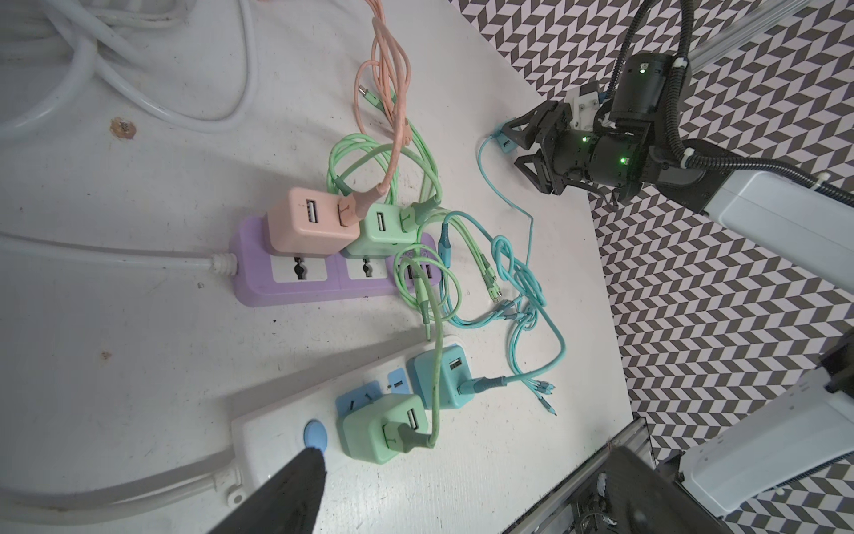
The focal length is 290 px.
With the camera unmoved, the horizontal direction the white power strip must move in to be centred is right.
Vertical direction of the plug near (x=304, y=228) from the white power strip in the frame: up
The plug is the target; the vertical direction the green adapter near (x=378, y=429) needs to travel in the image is up.
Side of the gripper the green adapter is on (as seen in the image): left
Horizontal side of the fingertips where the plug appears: left
